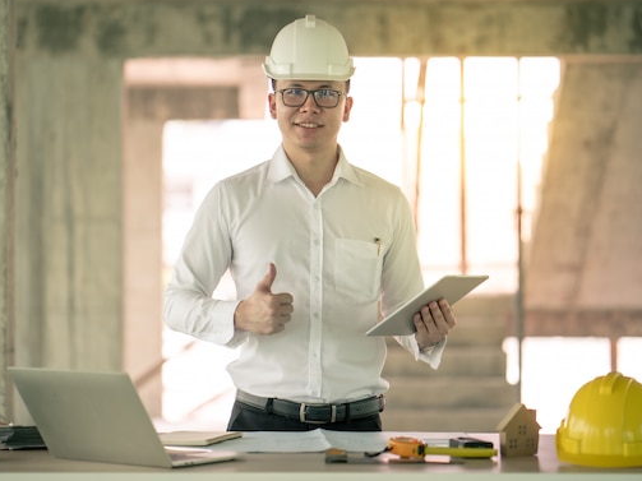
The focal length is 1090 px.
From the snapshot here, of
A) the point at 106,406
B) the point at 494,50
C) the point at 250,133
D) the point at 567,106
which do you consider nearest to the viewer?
the point at 106,406

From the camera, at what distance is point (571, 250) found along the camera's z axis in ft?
36.8

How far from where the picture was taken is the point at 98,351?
8142 millimetres

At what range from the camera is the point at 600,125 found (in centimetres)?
992

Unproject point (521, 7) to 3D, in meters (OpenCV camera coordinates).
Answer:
(1.48, -1.73, 8.08)

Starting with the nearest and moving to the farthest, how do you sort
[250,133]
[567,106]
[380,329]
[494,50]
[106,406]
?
[106,406] < [380,329] < [494,50] < [567,106] < [250,133]

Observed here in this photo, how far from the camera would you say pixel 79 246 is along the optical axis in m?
8.20

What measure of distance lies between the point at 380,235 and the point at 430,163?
8.60 m

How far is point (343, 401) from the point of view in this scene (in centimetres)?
288

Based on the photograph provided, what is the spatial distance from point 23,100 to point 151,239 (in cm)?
545

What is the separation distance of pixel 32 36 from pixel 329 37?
18.5ft

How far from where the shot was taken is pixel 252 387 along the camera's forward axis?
9.46 feet

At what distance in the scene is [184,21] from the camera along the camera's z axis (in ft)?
26.5

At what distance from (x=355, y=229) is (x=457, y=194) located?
9.17 m

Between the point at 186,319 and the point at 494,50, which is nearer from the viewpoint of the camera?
the point at 186,319

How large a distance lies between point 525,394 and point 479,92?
741 centimetres

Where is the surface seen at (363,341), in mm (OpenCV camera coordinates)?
(114, 273, 2954)

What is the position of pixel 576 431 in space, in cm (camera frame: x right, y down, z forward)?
(55, 41, 236)

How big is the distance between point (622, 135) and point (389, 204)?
7.34 m

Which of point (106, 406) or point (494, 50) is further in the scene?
point (494, 50)

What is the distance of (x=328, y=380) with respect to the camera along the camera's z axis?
287 centimetres

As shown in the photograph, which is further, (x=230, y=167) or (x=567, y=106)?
(x=230, y=167)

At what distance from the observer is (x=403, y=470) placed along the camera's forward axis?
7.23ft
